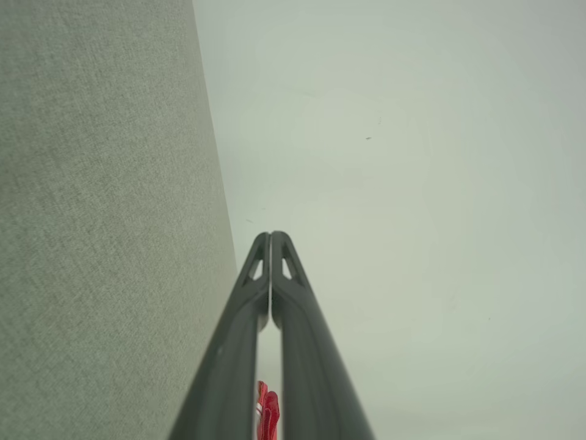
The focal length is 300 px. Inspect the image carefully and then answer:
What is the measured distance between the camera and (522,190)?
0.512m

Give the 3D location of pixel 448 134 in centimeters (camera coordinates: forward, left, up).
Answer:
(48.9, -24.1, 13.4)

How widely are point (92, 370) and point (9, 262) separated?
8.8cm

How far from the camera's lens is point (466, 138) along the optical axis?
0.488m

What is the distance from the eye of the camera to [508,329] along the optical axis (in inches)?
24.54

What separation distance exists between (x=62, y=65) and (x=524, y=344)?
0.849 meters

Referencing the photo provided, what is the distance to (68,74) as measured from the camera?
160 mm

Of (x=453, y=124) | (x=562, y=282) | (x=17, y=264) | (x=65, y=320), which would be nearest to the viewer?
(x=17, y=264)

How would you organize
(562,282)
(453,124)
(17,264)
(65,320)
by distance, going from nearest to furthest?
1. (17,264)
2. (65,320)
3. (453,124)
4. (562,282)

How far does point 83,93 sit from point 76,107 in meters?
0.012

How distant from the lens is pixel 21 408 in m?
0.122

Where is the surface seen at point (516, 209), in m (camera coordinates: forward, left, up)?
(0.525, -0.372, 0.017)

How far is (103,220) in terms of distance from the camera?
0.603 feet

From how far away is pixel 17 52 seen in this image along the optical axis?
13.0cm

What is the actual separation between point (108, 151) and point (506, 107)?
1.750 feet

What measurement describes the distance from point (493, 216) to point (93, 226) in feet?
1.923

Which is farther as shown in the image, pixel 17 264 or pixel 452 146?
pixel 452 146

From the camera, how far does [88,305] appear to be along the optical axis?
16.8 cm

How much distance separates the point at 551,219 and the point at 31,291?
690 mm

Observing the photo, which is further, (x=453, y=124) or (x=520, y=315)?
(x=520, y=315)

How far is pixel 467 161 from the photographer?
0.501m

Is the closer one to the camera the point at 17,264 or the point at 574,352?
the point at 17,264

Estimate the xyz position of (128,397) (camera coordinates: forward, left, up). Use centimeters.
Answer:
(19.9, 12.0, -13.0)
